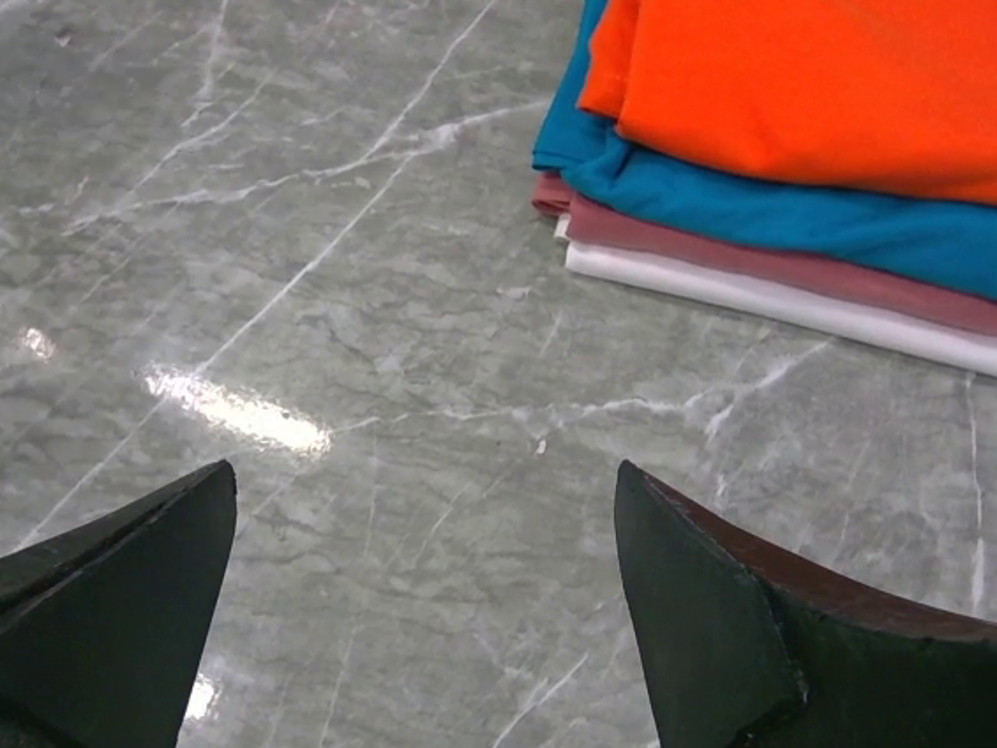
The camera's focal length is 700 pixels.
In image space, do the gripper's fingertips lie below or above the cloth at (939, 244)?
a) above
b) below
b) below
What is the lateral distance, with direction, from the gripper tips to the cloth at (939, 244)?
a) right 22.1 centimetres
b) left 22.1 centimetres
a) right 22.1 centimetres
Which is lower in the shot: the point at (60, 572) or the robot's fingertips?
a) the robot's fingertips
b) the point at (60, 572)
b) the point at (60, 572)
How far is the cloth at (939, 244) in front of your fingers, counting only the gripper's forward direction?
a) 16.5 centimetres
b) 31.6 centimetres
a) 16.5 centimetres
